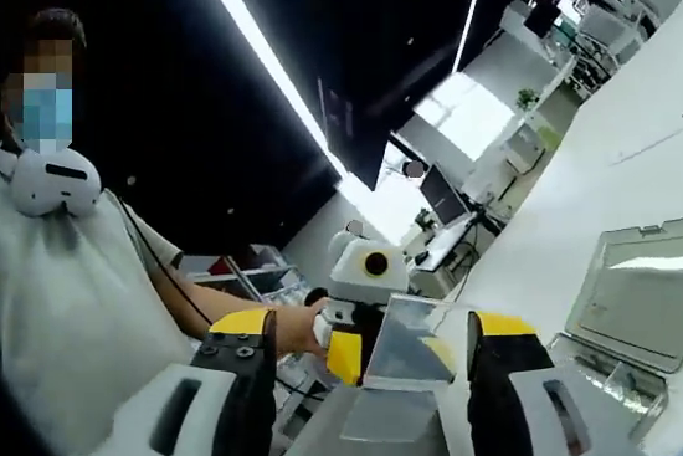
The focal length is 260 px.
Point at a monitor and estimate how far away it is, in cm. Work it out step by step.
Pixel: (446, 203)
Edge pixels: (427, 173), (456, 219)
Size in pixels = sqrt((456 - 427)^2 + (219 - 173)^2) = 54 px
Physical size: about 22.2 cm
Depth = focal length * physical size / size in pixels = 260 * 22.2 / 54 = 106.9 cm
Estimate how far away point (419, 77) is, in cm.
424.2
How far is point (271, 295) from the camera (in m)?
2.52
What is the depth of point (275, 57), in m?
1.62
